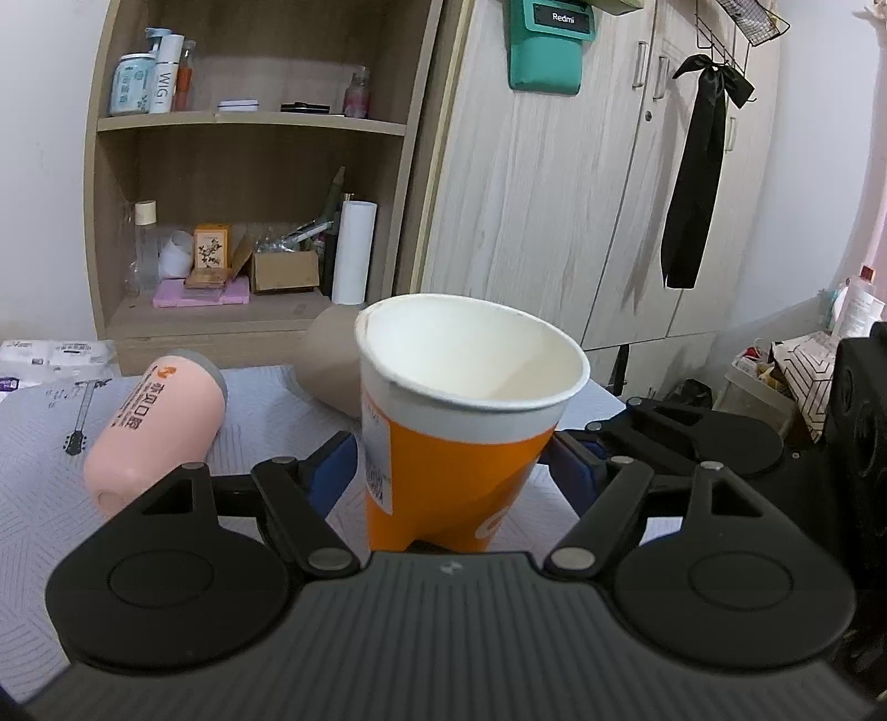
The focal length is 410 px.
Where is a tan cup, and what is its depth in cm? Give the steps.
Location: (332, 366)
Endpoints: (325, 309), (325, 405)
Span in the image = 405 − 309 = 96 px
Actual span ≈ 6.8 cm
Distance from the camera = focal length × actual span / span in the image = 410 × 6.8 / 96 = 29.0 cm
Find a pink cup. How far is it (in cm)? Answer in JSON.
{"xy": [155, 432], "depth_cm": 16.7}
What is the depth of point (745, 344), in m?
1.111
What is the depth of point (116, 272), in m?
0.505
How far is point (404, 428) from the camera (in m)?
0.123
